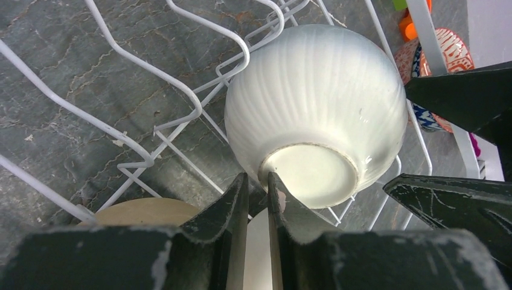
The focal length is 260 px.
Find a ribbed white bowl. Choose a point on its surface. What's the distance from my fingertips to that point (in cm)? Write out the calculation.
Where the fingertips would meet: pixel (256, 178), depth ≈ 14.9 cm
Ribbed white bowl: pixel (315, 116), depth ≈ 12.5 cm
Forward = object depth - fingertip depth = 12.5 - 14.9 = -2.4 cm
Right of the fingertips ≈ 2.8 cm
Down from the fingertips ≈ -3.3 cm
Total distance = sqrt(forward^2 + right^2 + down^2) = sqrt((-2.4)^2 + 2.8^2 + (-3.3)^2) = 4.9 cm
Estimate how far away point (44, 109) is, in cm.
15.0
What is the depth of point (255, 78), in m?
0.135
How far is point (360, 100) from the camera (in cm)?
12.7
